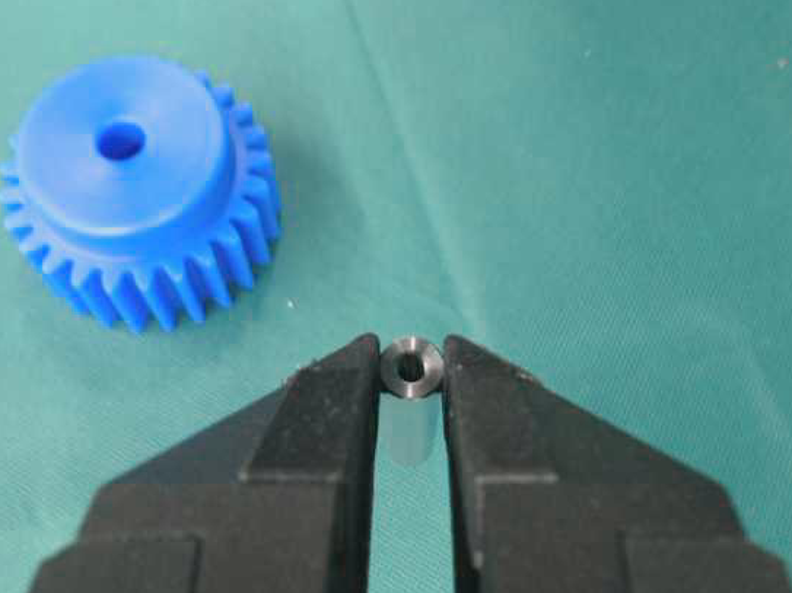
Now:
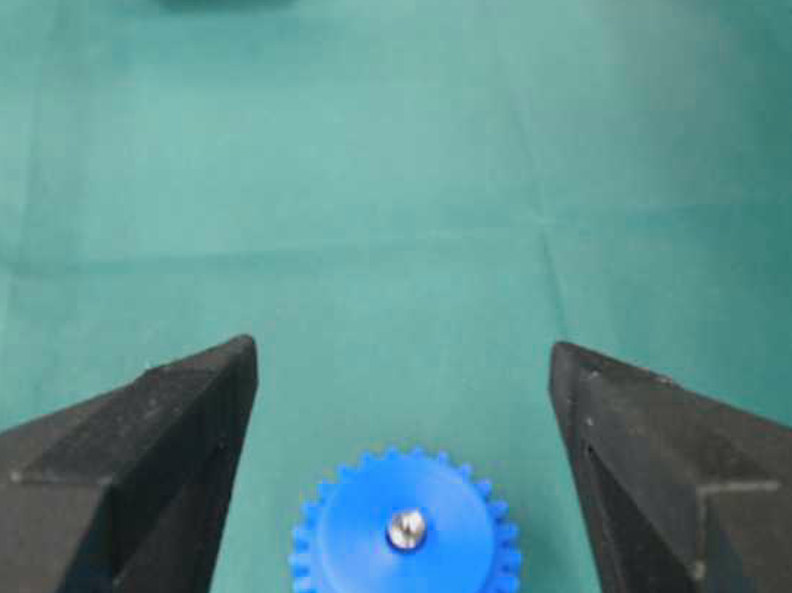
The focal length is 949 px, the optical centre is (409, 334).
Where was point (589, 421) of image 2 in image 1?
on the gripper
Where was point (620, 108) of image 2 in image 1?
out of view
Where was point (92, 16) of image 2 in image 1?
out of view
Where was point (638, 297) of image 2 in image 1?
out of view
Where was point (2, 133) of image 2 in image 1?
out of view
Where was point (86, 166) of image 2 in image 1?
out of view
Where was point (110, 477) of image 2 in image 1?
on the gripper
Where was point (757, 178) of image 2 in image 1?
out of view
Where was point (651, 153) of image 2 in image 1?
out of view
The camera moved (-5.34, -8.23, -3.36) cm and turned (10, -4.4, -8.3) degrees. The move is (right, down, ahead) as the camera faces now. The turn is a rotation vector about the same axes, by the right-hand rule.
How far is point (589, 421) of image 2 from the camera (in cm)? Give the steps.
Match in image 1: it moves with the camera, so can't triangulate
Estimated depth ≈ 14.2 cm
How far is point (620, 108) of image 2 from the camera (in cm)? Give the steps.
Match in image 1: out of view, so can't triangulate
Estimated depth ≈ 48.1 cm
